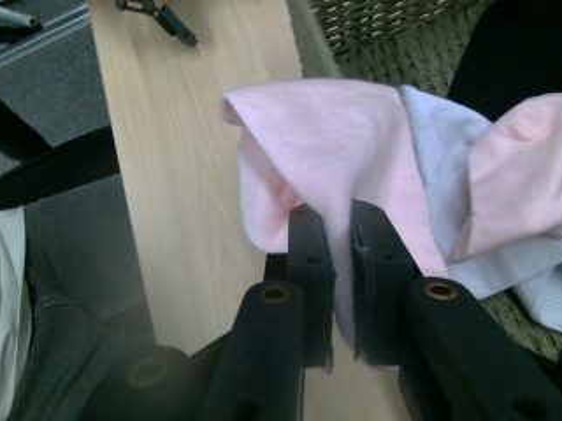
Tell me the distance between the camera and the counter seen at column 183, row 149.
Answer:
0.335 m
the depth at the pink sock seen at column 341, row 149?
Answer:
0.124 m
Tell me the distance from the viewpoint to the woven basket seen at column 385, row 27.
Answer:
0.300 m
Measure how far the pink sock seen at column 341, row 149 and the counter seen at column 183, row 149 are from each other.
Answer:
0.238 m
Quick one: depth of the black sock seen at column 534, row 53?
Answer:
0.269 m
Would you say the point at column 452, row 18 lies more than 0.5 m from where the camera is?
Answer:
no
